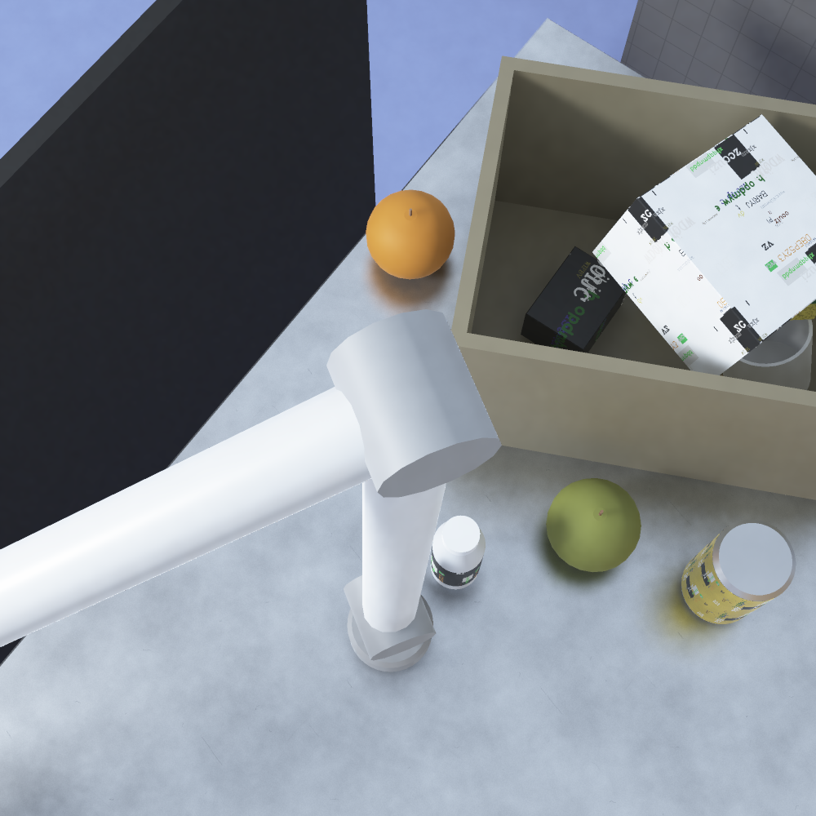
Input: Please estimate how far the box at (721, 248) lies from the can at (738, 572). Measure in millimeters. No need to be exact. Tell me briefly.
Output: 254 mm
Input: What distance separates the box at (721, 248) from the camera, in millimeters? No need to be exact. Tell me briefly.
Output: Depth: 909 mm.
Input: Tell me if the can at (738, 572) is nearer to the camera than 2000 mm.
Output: Yes.
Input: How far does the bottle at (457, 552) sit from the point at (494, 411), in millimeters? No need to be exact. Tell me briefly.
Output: Close to 137 mm.
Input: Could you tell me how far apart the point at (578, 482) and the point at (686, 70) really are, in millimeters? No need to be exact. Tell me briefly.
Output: About 836 mm apart.
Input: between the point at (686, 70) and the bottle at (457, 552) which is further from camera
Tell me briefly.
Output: That would be the point at (686, 70).
